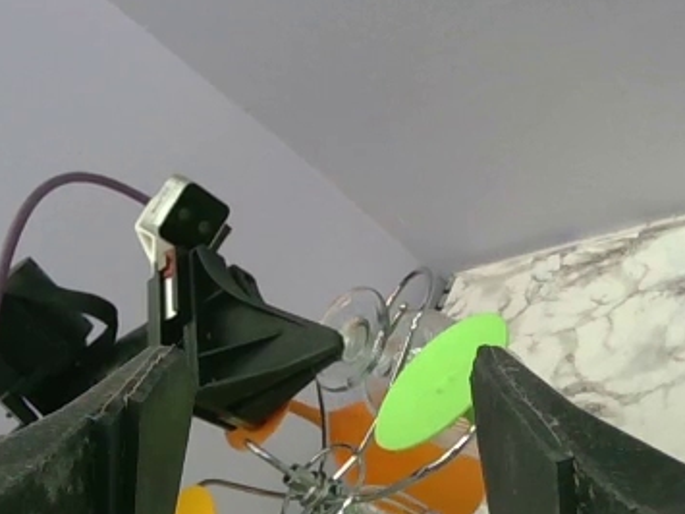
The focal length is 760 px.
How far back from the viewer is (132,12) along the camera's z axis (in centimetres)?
88.8

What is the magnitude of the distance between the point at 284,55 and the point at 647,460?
800 mm

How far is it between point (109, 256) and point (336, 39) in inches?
13.28

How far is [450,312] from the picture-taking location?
3.294 feet

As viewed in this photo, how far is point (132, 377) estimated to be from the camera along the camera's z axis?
0.125 m

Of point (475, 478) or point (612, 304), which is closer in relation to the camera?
point (475, 478)

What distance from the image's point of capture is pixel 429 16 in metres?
0.710

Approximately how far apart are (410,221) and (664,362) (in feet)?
1.375

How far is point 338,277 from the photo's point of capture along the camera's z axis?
100.3cm

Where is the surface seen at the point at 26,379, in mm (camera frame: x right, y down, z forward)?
(-187, 72, 447)

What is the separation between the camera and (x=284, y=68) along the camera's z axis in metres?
0.861

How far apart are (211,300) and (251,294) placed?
1.09 inches

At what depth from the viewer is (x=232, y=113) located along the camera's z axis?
37.49 inches

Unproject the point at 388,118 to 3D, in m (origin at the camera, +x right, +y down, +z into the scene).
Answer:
(0.053, -0.156, 0.860)

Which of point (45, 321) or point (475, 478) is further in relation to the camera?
point (475, 478)

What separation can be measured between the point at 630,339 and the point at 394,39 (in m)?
0.375

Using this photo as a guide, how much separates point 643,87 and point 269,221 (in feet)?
1.548

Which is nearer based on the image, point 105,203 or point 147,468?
point 147,468

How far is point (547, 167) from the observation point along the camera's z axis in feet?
2.687

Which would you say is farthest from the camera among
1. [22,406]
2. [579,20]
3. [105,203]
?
[105,203]

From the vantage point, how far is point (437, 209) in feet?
3.191

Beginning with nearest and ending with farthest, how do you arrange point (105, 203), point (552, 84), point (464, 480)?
point (464, 480) → point (552, 84) → point (105, 203)

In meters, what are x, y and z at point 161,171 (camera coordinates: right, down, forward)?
(-0.210, -0.099, 0.883)
